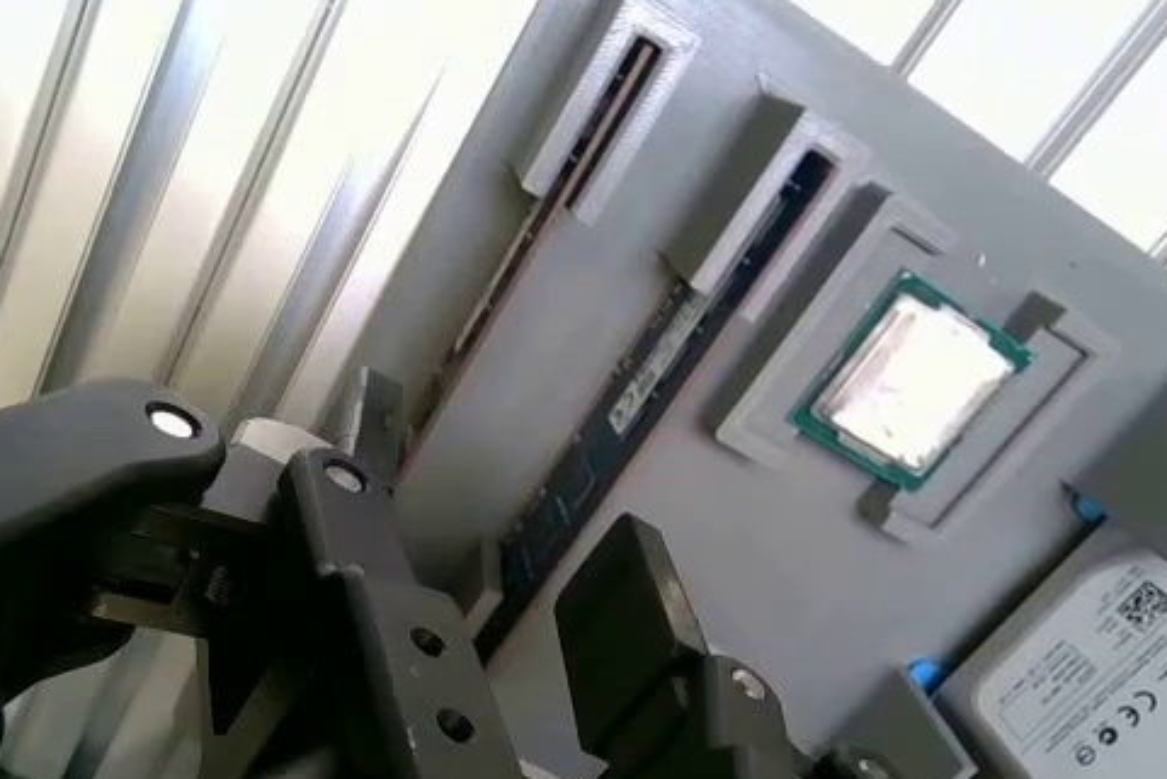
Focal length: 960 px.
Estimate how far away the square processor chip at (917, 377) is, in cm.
19.0
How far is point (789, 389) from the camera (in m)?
0.20
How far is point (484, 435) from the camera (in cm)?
21.3
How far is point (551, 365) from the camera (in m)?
0.21
